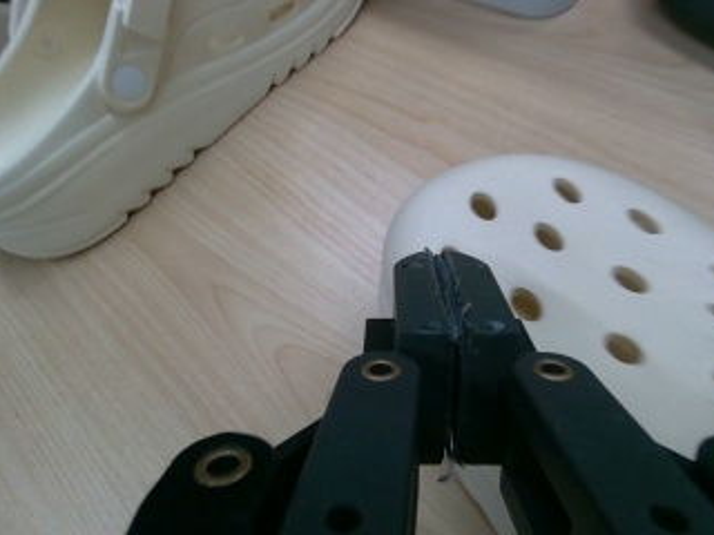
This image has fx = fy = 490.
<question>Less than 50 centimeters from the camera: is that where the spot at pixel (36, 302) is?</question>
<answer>yes</answer>
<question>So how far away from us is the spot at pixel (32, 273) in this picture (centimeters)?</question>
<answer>Somewhere near 25.7 centimeters.</answer>
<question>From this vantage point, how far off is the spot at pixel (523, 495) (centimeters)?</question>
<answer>Maybe 6.7 centimeters.</answer>
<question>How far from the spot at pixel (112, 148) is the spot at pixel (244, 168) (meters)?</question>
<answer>Close to 0.059 meters.</answer>
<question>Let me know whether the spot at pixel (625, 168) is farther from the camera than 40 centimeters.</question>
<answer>no</answer>
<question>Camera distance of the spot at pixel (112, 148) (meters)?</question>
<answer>Its depth is about 0.232 meters.</answer>
